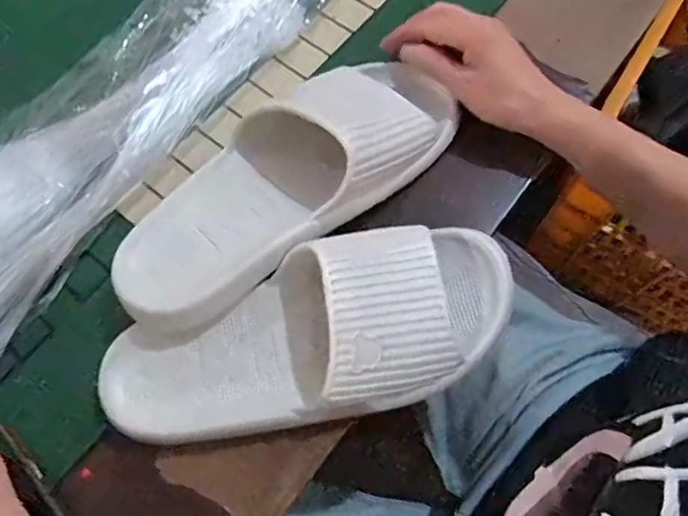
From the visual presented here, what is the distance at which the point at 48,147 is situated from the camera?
445mm

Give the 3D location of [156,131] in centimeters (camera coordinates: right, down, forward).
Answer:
(-14.8, -9.9, 44.9)

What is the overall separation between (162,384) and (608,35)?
71.0cm

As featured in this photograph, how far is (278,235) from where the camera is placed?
388mm

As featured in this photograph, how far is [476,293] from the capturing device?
382 mm

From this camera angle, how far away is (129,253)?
0.378 meters

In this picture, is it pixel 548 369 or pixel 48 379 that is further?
pixel 548 369

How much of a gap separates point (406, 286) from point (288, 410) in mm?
110

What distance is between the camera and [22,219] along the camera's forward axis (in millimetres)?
433

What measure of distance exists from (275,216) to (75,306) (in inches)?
6.60

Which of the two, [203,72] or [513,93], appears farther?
[203,72]

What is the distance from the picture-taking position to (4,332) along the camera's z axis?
0.401m

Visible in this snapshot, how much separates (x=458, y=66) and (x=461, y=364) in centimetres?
21.7

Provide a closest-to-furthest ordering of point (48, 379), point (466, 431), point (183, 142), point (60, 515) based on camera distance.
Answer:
point (60, 515) < point (48, 379) < point (183, 142) < point (466, 431)

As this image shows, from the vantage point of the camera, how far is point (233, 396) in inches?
14.55

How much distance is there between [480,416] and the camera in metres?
0.499

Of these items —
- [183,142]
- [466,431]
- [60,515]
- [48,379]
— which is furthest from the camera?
[466,431]

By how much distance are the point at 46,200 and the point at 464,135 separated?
1.068ft

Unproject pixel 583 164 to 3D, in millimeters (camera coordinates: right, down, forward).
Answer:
(180, -70, 427)

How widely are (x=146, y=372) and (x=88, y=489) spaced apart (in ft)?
0.282

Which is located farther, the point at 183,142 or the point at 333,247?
the point at 183,142

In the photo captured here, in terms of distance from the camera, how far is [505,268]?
38.7 cm

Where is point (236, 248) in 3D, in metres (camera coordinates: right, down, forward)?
(-0.073, -0.006, 0.388)
